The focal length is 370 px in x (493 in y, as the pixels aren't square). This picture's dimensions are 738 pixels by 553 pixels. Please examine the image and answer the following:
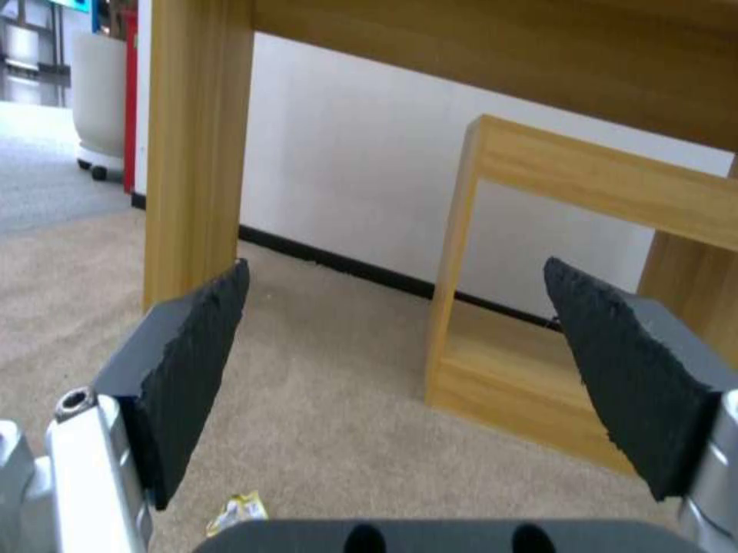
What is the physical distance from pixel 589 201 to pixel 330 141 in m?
0.863

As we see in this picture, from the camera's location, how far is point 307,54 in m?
1.253

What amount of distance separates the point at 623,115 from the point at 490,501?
0.737 metres

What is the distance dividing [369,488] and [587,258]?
99.8cm

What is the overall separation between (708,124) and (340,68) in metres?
0.985

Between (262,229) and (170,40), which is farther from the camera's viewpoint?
(262,229)

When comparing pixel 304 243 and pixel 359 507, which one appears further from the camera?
pixel 304 243

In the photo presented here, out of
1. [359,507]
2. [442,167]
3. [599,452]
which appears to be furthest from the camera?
[442,167]

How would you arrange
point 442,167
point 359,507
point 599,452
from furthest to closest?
1. point 442,167
2. point 599,452
3. point 359,507

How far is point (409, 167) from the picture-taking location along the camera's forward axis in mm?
1258

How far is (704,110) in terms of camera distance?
830mm

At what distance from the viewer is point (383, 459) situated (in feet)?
1.983

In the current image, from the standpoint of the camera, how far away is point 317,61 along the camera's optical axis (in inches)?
49.27

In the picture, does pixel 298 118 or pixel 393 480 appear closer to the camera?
pixel 393 480

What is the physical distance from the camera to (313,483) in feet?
1.745

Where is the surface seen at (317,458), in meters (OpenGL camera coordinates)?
(-0.081, -0.208, -0.571)

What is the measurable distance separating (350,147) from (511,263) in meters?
0.614

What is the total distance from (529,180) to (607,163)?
0.410 ft

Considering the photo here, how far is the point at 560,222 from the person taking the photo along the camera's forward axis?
120.0 centimetres

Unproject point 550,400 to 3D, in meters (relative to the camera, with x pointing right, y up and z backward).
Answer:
(0.346, -0.177, -0.717)

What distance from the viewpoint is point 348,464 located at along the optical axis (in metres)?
0.579

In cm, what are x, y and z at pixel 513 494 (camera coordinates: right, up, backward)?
(23.7, -27.0, -61.9)

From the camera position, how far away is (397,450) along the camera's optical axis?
2.064 ft
